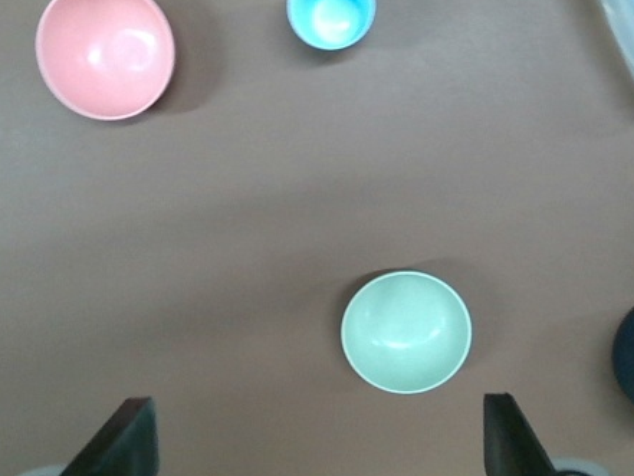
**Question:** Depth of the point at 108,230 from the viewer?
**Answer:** 641mm

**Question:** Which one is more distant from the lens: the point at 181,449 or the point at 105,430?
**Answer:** the point at 181,449

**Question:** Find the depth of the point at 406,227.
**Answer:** 605mm

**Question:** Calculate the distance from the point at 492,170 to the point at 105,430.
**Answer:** 516mm

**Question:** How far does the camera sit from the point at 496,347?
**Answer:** 626mm

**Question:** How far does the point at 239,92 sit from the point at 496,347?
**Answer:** 401mm

